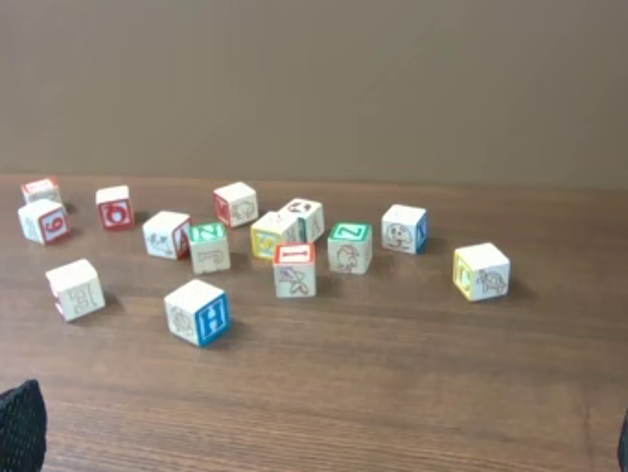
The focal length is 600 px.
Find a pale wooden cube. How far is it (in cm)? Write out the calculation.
Location: (74, 283)
Edges: (68, 266), (84, 315)
Span in the image = sqrt((84 - 68)^2 + (315 - 266)^2) = 52 px
Physical span: about 3.9 cm
Distance = focal length * physical span / span in the image = 600 * 3.9 / 52 = 45.0 cm
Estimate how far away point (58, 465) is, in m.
0.319
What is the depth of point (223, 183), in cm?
66.5
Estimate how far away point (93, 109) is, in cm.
66.6
